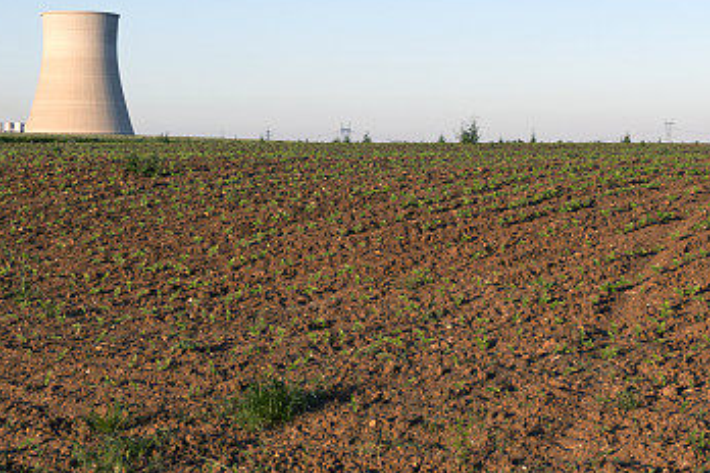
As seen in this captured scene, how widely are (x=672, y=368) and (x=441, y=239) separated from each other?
448 cm

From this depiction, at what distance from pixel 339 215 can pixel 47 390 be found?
6.13 meters

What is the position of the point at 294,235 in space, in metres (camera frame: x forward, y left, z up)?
(12.26, 0.65, 0.02)

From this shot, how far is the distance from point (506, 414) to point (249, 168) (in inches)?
460

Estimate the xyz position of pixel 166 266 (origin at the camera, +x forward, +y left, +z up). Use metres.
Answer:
(11.14, 1.85, -0.28)

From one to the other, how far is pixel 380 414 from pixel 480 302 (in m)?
2.65

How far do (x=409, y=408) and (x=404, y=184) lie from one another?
8780 millimetres

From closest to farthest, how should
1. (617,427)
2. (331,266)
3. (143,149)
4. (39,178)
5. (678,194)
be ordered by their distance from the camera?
(617,427)
(331,266)
(678,194)
(39,178)
(143,149)

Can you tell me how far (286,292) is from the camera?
32.5 ft

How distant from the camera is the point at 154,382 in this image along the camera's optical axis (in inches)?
299

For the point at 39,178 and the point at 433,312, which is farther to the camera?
the point at 39,178

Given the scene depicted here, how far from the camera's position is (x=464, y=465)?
6.03 m

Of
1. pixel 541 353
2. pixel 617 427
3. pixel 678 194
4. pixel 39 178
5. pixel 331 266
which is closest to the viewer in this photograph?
pixel 617 427

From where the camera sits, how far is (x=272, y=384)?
6.96 metres

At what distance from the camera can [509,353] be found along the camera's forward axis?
26.1 ft

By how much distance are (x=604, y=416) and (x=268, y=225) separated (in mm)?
6784

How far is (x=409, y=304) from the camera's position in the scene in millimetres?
9292

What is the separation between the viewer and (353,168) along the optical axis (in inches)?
706

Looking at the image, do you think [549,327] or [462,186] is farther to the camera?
[462,186]

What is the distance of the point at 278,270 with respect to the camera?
1074 centimetres

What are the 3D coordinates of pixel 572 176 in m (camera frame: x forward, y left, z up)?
(15.95, -3.19, 0.88)

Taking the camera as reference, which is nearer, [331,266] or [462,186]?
[331,266]

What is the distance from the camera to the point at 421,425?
21.9 ft
